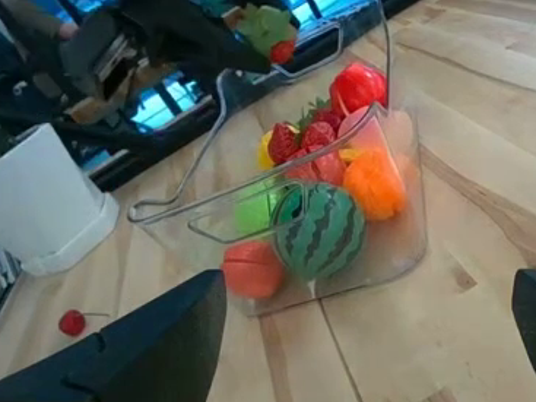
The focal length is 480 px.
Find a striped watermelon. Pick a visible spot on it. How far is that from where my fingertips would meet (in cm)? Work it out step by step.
Where the fingertips would meet: at (385, 291), depth ≈ 10.9 cm
Striped watermelon: at (319, 241), depth ≈ 28.8 cm
Ahead = object depth − fingertip depth = 28.8 − 10.9 = 17.9 cm
Right of the fingertips ≈ -2.2 cm
Down from the fingertips ≈ 0.0 cm
Total distance = √(ahead² + right² + down²) = √(17.9² + (-2.2)² + 0.0²) = 18.0 cm
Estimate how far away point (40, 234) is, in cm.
53.7
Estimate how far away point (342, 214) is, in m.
0.292
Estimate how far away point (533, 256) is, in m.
0.262
